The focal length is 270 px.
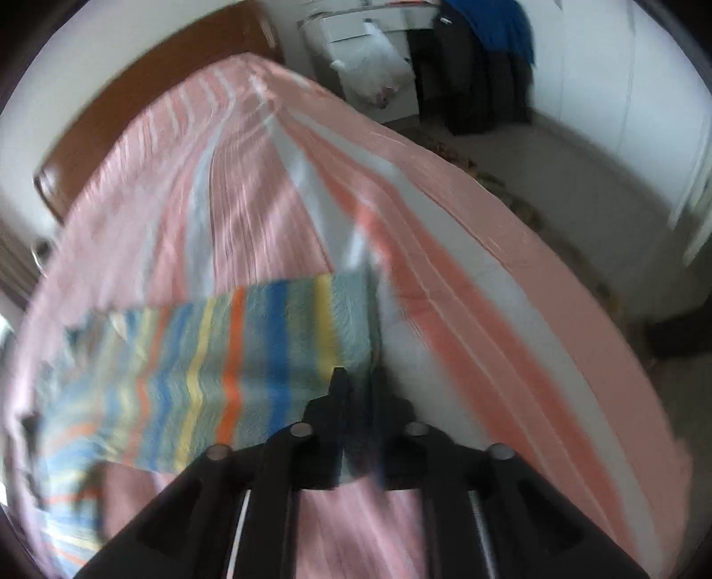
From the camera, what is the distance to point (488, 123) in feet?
3.802

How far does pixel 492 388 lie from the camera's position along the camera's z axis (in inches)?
3.99

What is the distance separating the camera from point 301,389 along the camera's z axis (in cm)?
11.8

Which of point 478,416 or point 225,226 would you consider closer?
point 478,416

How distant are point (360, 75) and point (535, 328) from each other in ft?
4.146

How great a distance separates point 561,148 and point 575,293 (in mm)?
1479

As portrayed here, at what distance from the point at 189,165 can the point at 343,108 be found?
12.95 inches

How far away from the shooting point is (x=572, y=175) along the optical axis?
0.858 m

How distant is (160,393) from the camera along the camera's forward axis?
0.133 metres

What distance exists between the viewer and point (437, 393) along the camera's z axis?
0.102 metres

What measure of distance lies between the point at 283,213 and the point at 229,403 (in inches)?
5.39

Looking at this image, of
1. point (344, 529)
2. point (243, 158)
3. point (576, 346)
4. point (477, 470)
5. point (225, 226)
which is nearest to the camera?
point (477, 470)

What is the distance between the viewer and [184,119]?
746 millimetres

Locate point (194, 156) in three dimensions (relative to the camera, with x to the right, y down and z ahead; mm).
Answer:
(-282, -252, 354)

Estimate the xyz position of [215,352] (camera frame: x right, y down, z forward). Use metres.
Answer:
(-0.082, 0.027, 0.138)

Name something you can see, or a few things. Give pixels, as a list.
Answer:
- white cabinet [369,48]

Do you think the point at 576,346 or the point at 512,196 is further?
the point at 512,196

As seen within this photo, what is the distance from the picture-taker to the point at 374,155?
0.252 metres
